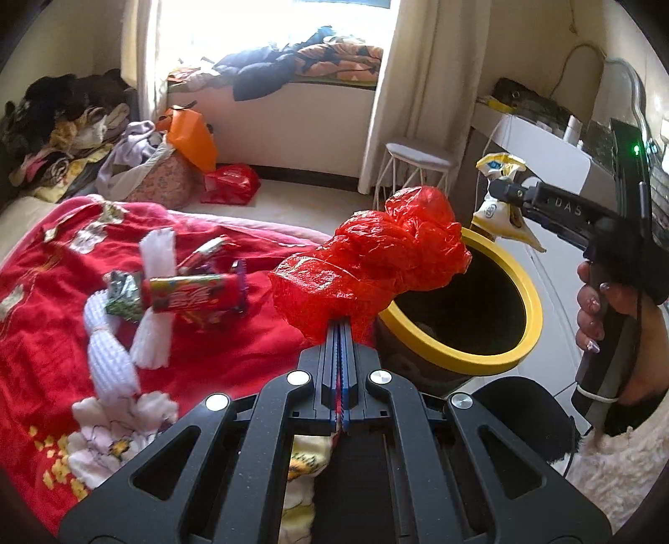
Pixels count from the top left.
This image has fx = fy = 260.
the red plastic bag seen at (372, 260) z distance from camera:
12.8 cm
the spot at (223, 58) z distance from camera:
115.1 cm
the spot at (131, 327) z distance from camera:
20.5 cm
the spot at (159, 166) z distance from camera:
105.3 cm
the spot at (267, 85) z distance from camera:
112.6 cm
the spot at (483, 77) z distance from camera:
91.3 cm
